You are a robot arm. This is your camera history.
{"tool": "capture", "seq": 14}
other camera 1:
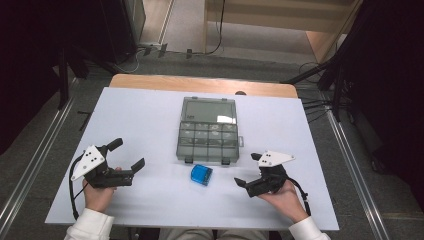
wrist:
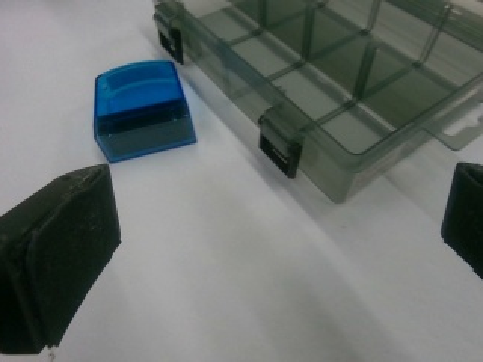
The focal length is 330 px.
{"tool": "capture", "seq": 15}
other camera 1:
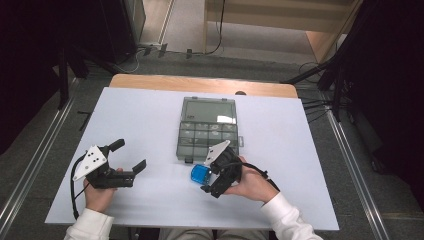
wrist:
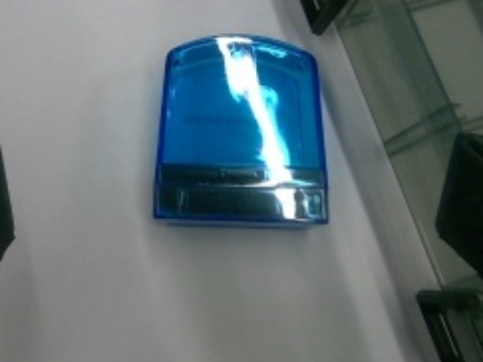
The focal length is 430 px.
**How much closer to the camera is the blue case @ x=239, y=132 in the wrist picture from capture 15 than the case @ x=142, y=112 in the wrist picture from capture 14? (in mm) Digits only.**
46

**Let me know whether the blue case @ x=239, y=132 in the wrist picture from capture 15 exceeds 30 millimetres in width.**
yes

